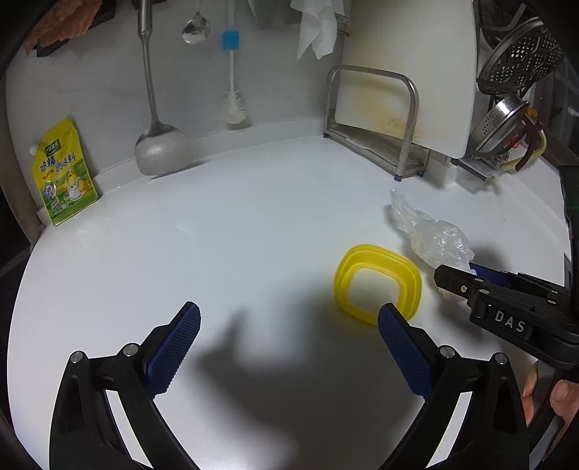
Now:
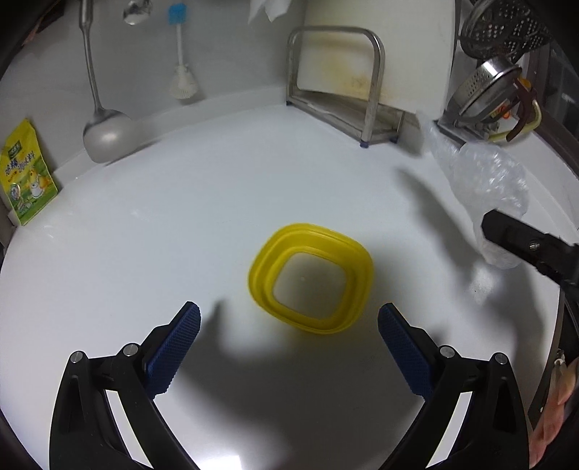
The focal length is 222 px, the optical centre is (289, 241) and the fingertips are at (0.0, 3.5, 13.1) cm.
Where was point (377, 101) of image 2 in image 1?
[410, 141]
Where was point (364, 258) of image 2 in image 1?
[414, 272]
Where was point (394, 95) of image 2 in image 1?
[423, 134]
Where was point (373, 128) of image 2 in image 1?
[406, 164]
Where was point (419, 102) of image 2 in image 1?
[445, 142]
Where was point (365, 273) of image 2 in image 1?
[414, 284]
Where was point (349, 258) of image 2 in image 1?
[401, 272]
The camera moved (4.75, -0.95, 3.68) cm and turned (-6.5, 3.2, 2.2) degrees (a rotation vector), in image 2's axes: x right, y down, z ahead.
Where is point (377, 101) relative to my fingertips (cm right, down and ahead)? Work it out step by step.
Same point in image 1: (410, 141)
Lens distortion: too large to triangulate
Depth ≈ 22.1 cm
Right of the camera ≈ 11.0 cm
Down from the camera ≈ -17.6 cm
From the fingertips = (right, down, depth) − fingertips = (11.0, -17.6, 22.1) − (0.0, 3.5, 13.1) = (11.0, -21.1, 9.0) cm
Would the fingertips close on that exact spot? no
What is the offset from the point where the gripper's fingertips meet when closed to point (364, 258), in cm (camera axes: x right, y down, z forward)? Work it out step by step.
Same point in image 1: (414, 272)
Lens distortion: too large to triangulate
Depth ≈ 14.1 cm
Right of the camera ≈ 5.0 cm
Down from the camera ≈ 1.1 cm
From the fingertips = (right, down, depth) − fingertips = (5.0, 1.1, 14.1) − (0.0, 3.5, 13.1) = (5.0, -2.4, 1.0) cm
Would the fingertips close on that exact spot? no
